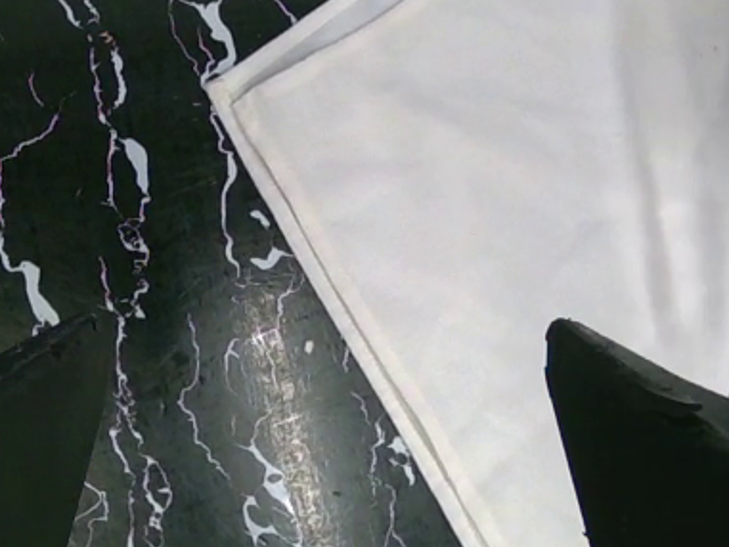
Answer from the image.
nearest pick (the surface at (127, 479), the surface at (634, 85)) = surface at (127, 479)
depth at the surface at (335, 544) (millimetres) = 380
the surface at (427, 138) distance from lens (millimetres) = 393
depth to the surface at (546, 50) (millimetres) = 418
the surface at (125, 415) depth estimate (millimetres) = 346
